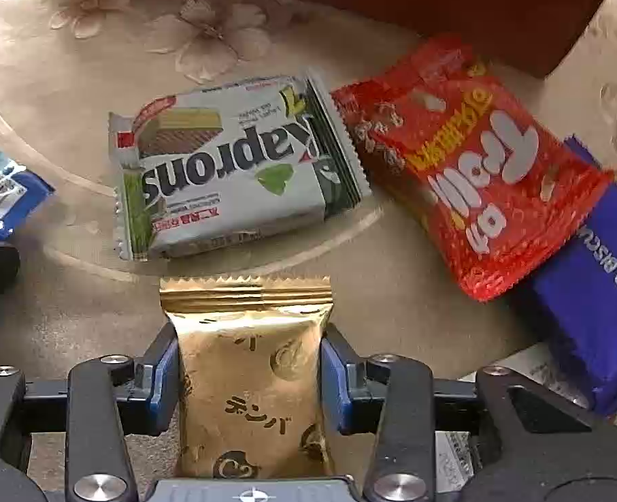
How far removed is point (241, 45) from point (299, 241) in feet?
0.288

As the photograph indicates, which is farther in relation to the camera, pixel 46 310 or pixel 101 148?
pixel 101 148

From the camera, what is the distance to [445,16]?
0.620 feet

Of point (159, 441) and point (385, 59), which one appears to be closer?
point (159, 441)

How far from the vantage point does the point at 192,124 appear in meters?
0.165

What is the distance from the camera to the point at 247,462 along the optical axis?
0.118 m

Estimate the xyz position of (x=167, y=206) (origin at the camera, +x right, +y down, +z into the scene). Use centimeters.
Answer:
(-4.4, -1.4, 15.6)

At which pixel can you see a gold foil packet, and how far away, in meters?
(252, 394), 0.123 meters

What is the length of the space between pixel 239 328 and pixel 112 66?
0.428ft

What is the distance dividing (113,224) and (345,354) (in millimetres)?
100

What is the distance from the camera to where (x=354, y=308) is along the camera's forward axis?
0.166 meters

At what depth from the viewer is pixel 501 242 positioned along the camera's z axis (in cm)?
15.8

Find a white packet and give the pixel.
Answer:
(527,367)

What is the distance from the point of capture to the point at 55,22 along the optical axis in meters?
0.196

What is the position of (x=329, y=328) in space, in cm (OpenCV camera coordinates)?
(0.6, 2.0, 13.3)

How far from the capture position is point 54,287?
16.0 cm

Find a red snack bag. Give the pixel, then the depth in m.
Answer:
(473, 163), 0.170 m

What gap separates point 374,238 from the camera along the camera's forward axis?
6.85 inches

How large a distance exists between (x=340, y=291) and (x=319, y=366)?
1.79 inches
